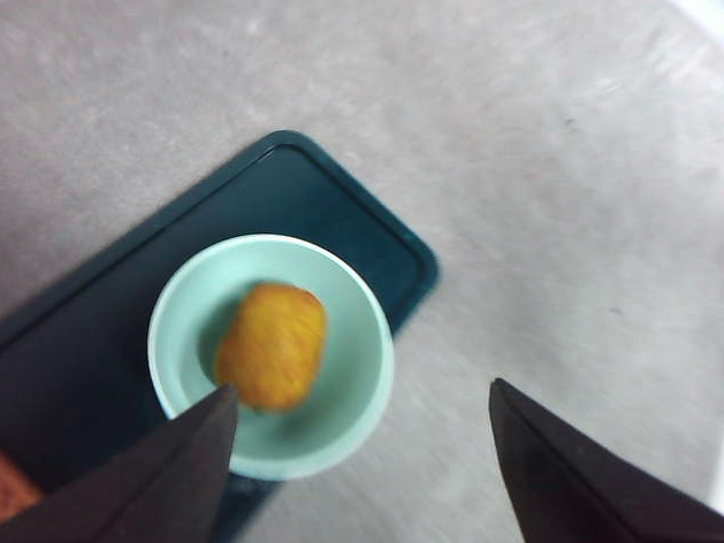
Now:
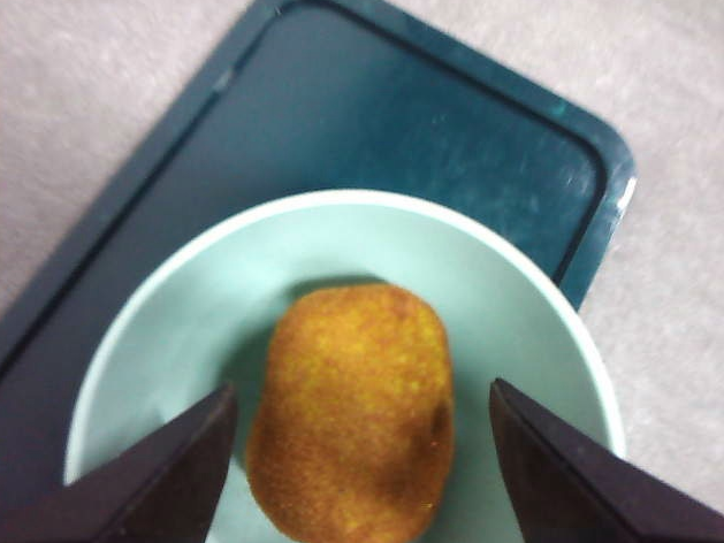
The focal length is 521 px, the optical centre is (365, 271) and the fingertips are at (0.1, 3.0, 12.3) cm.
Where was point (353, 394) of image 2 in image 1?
[280, 328]
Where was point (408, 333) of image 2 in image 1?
[310, 310]
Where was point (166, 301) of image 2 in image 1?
[198, 273]
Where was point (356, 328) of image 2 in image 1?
[286, 301]
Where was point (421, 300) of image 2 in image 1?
[318, 301]
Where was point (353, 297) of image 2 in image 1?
[286, 289]
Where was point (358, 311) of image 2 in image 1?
[288, 294]
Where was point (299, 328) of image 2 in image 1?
[260, 295]
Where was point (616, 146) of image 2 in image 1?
[434, 262]
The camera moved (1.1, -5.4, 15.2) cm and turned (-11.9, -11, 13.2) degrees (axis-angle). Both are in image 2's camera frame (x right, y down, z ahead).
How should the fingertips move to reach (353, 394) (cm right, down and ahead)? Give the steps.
In image 1: (280, 328)
Lens distortion: small
Corrected for the turn = (280, 328) rotated by (11.9, 11, -13.2) degrees = (383, 226)
Shift in y = 226 - 394 = -168 px
Pixels from centre = 226 - 271 = -45 px
Depth = (focal length × move down - pixels from centre × move ahead) / shift = (521 × (-5.4) - (-45) × 15.2) / (-168) = (-2813.4 - (-684)) / (-168) = -2129.4 / (-168) = 12.7 cm
Right of the camera = (x - centre x) × depth / focal length = (353 - 365) × 12.7 / 521 = -0.3 cm
Down from the camera = (y - centre y) × depth / focal length = (394 - 271) × 12.7 / 521 = 3.0 cm
Offset = (right, down, depth) - fingertips = (-0.3, 3.0, 12.7) - (0.1, 3.0, 12.3) = (-0.4, 0.0, 0.4) cm
If I closed now, would that point be between the fingertips? yes
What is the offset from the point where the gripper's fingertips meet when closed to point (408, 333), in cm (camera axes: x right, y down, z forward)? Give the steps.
In image 1: (310, 310)
Lens distortion: small
Corrected for the turn = (310, 310) rotated by (11.9, 11, -13.2) degrees = (408, 202)
Shift in y = 202 - 333 = -131 px
Pixels from centre = 202 - 271 = -69 px
Depth = (focal length × move down - pixels from centre × move ahead) / shift = (521 × (-5.4) - (-69) × 15.2) / (-131) = (-2813.4 - (-1048.8)) / (-131) = -1764.6 / (-131) = 13.5 cm
Right of the camera = (x - centre x) × depth / focal length = (408 - 365) × 13.5 / 521 = 1.1 cm
Down from the camera = (y - centre y) × depth / focal length = (333 - 271) × 13.5 / 521 = 1.6 cm
Offset = (right, down, depth) - fingertips = (1.1, 1.6, 13.5) - (0.1, 3.0, 12.3) = (1.0, -1.4, 1.2) cm
If I closed now, would that point be between the fingertips? maybe
